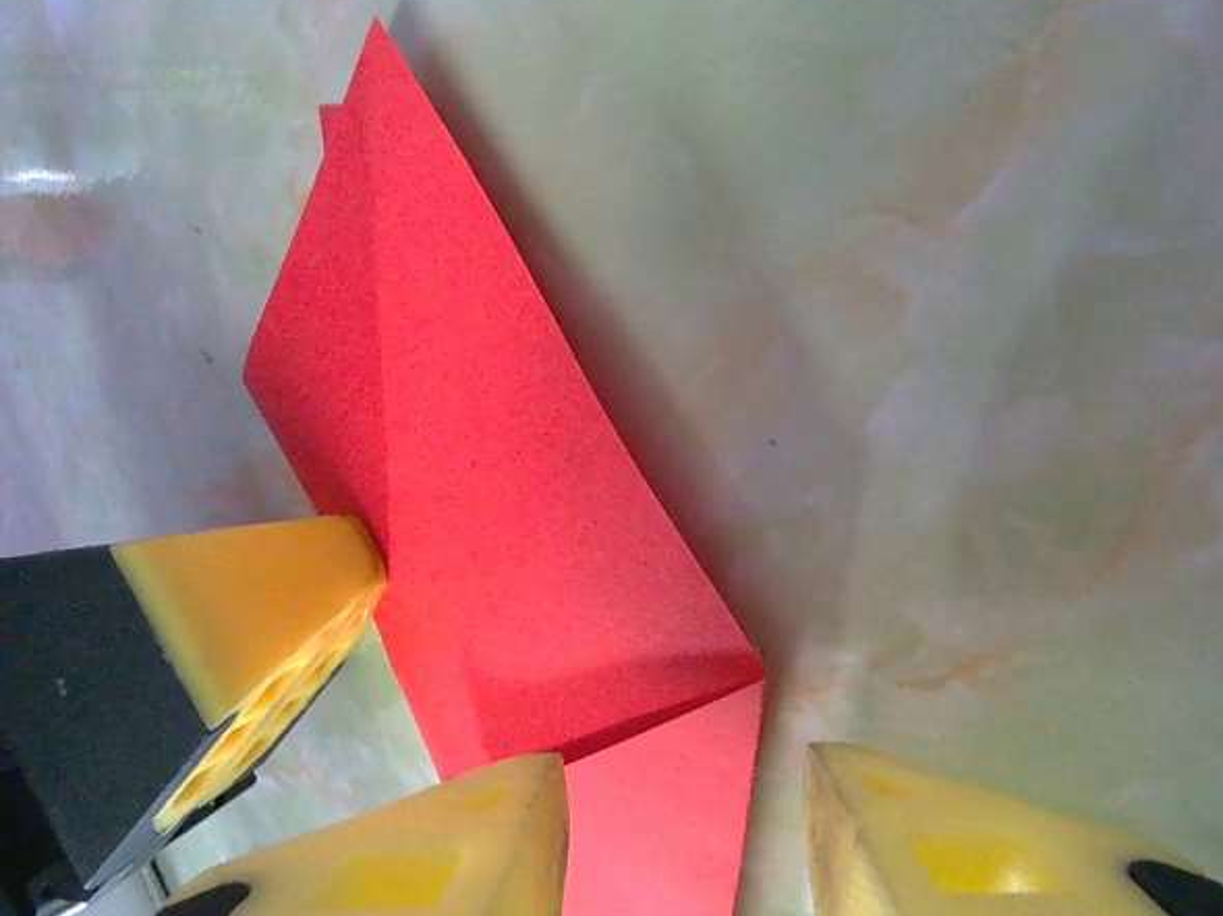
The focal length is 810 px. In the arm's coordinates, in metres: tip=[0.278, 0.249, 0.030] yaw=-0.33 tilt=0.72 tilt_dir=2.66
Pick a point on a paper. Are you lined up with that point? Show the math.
Paper: pixel (554, 622)
Going straight down, the gripper lands at: (766, 717)
Gap right in the image ≈ -0.038 m
Gap up in the image ≈ 0.002 m
Image right, in the arm's axes = (cos(yaw), sin(yaw)) = (cos(-0.33), sin(-0.33)) = (0.946, -0.324)
Image up, in the arm's axes = (-sin(yaw), cos(yaw)) = (0.324, 0.946)
Move = gap right × image right + gap up × image up = -0.038 × (0.946, -0.324) + 0.002 × (0.324, 0.946) = (-0.035, 0.014) m
Goal = tip + move = (0.278, 0.249) + (-0.035, 0.014) = (0.243, 0.263) m
Distance to move = √((-0.035)² + 0.014²) = 0.038 m
Lined up (within 0.02 m)? 0.038 ≥ 0.02, so no
